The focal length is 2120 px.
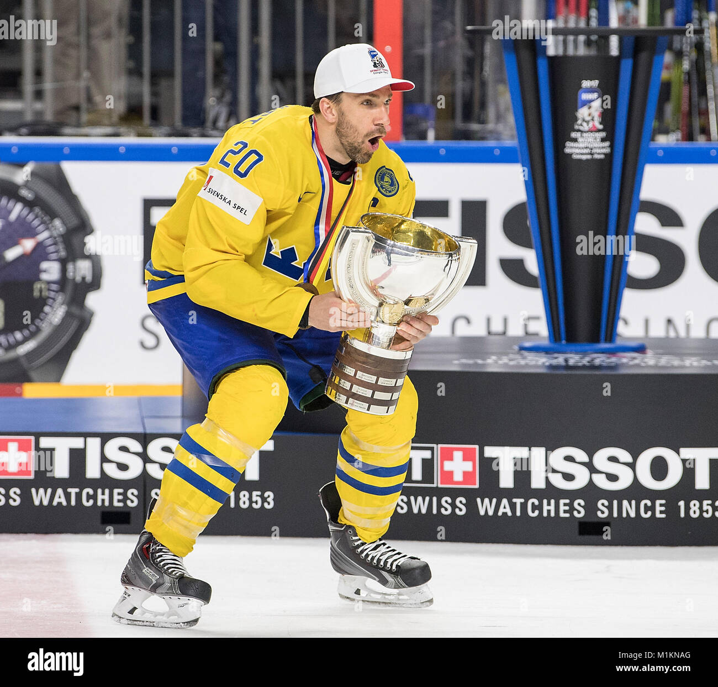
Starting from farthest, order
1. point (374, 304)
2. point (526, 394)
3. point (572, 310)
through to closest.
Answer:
point (572, 310) > point (526, 394) > point (374, 304)

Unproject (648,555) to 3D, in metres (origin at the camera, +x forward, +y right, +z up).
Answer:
(5.47, 0.75, -0.55)

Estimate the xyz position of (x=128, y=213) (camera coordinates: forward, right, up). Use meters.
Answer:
(9.46, -1.03, 0.58)

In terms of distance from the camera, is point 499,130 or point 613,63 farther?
point 499,130

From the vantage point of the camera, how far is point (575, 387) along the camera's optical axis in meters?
5.61

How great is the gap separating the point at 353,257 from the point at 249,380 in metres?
0.34

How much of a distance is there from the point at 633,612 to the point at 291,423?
168cm

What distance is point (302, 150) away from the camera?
450 cm

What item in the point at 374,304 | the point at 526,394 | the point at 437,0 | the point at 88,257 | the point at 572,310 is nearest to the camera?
the point at 374,304

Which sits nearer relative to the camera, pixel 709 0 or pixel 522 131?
pixel 522 131

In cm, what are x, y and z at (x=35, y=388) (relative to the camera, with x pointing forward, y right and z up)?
(968, -147, -21)

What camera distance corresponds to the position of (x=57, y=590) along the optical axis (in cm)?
476

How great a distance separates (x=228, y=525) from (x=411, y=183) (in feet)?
4.50

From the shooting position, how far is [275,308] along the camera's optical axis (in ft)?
13.8

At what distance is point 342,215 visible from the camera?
469 cm

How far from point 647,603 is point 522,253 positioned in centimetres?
477

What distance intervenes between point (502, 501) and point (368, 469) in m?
1.09

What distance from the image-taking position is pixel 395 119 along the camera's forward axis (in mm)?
10469

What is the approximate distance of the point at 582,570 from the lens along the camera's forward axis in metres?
5.20

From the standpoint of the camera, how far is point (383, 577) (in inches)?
187

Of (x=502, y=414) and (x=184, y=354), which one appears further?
(x=502, y=414)

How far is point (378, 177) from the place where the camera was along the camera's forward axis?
4781 mm
